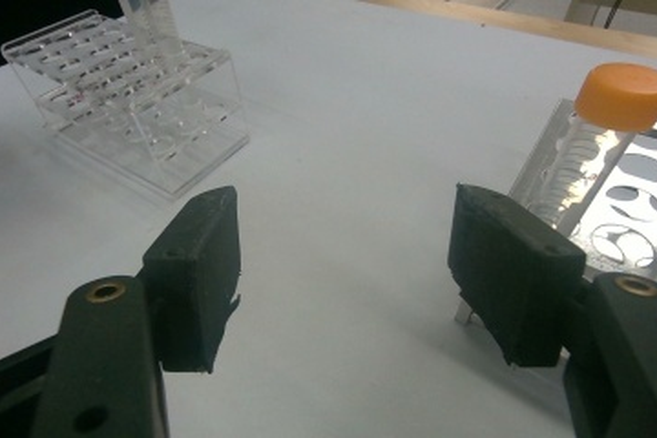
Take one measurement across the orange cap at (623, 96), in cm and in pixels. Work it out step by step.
Actual size ~ 1.9 cm
Endpoints: (611, 128), (636, 66)
Apparent size = sqrt((636 - 611)**2 + (128 - 66)**2) = 67 px
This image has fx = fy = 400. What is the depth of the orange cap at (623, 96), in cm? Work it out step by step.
Depth = focal length * actual size / apparent size = 400 * 1.9 / 67 = 11.3 cm
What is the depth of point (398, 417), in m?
0.173
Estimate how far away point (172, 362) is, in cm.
7.6
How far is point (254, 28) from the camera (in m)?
0.455
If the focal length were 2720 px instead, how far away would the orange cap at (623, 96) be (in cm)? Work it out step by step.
Depth = focal length * actual size / apparent size = 2720 * 1.9 / 67 = 77.1 cm
